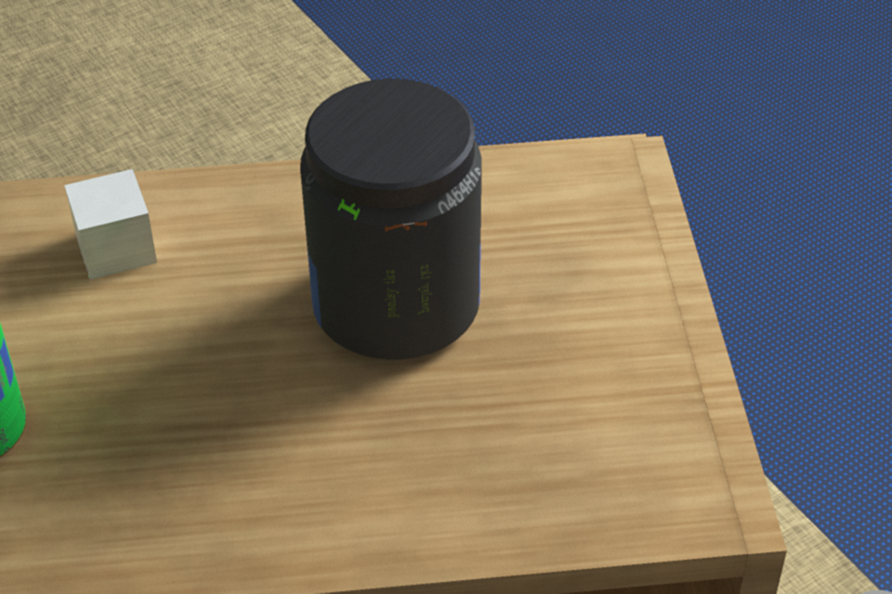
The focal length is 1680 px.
How far is the cube at pixel x=111, y=224 from where the picture was taken?
=> 83.4 centimeters
How far is the jar at pixel x=392, y=217 from where the picture was taken?
=> 74.4 centimeters
Camera distance of the spot at pixel x=354, y=217?
=> 74.6 centimeters
distance camera the spot at pixel x=46, y=172
=> 137.0 centimeters
How far from the camera would you say the spot at pixel x=776, y=502 is?
=> 113.4 centimeters
what is distance of the spot at pixel x=605, y=591 to the camera
=> 106.5 centimeters
Tell me the distance between the jar at pixel x=392, y=217 and the cube at pixel x=111, y=224.
=> 16.9 centimeters
